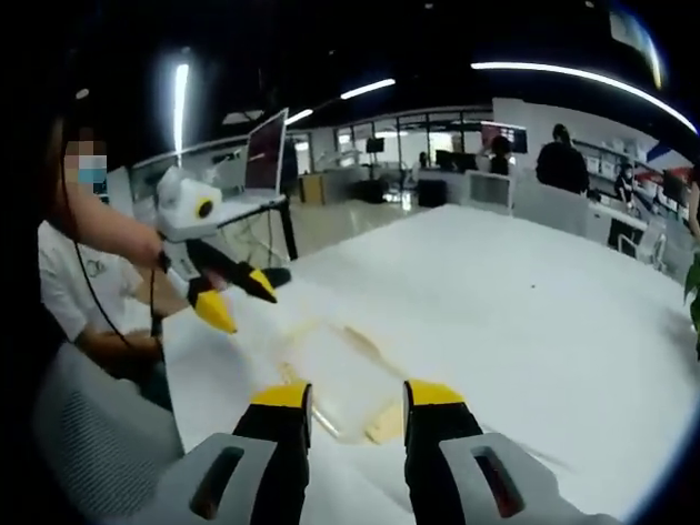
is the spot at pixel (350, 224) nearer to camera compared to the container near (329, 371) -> No.
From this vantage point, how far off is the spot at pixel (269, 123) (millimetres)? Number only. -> 594
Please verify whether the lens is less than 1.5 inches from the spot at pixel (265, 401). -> No.
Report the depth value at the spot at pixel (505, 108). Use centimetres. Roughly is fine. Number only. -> 333
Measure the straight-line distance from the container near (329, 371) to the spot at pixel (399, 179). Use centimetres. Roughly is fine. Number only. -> 502
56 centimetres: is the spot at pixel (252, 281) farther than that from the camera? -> No.
